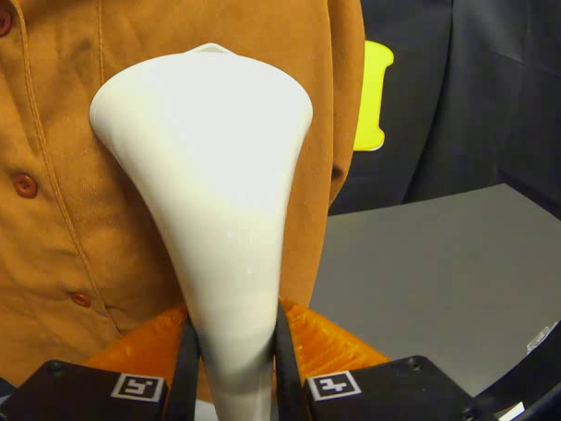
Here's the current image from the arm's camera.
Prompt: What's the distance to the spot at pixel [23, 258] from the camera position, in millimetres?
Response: 137 mm

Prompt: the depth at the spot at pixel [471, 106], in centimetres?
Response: 77.4 cm

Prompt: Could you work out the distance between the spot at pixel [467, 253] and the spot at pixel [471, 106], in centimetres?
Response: 73.5 cm

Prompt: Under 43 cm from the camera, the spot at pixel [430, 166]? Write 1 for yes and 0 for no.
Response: 0

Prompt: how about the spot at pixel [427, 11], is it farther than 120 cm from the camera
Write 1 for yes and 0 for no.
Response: 0

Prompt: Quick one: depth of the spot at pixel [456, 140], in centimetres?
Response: 85.2 cm

